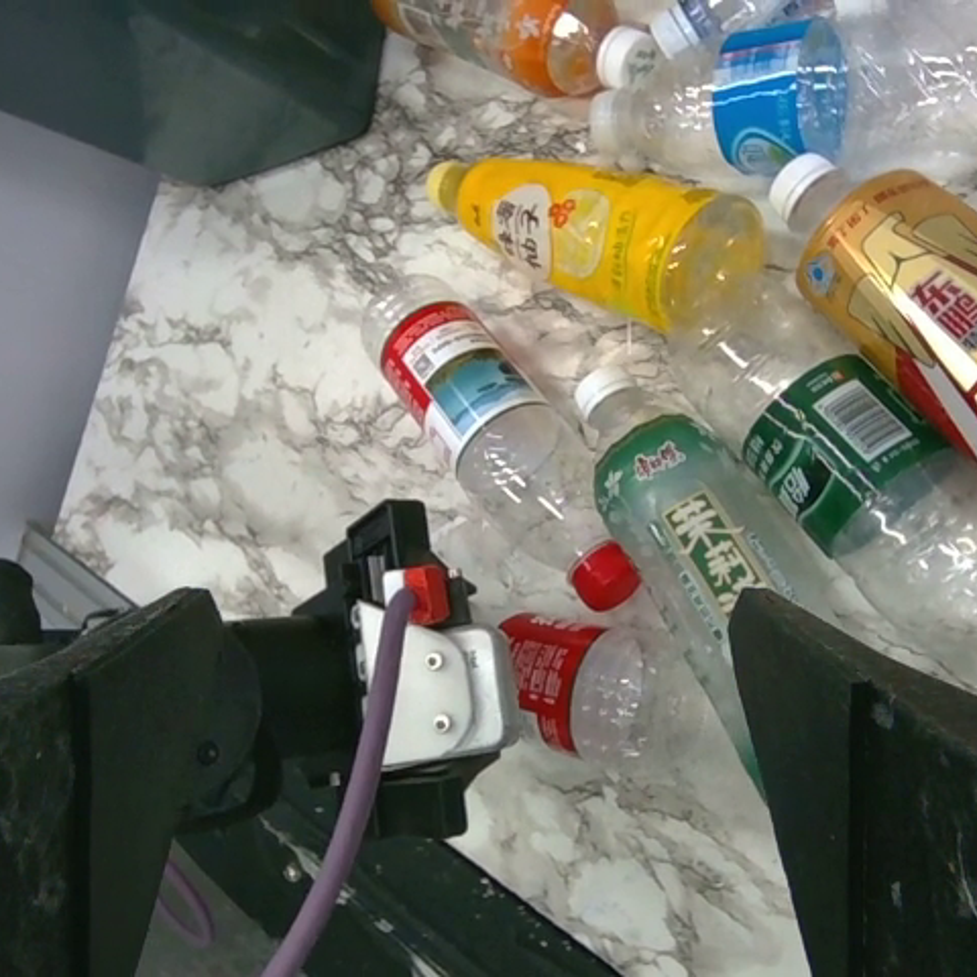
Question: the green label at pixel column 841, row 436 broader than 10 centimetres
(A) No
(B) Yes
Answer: A

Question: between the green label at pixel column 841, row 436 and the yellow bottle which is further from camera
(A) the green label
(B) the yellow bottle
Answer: B

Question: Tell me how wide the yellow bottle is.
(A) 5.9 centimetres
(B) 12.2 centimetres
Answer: A

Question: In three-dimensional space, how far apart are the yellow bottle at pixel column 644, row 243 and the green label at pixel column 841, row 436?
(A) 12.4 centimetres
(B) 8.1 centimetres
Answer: A

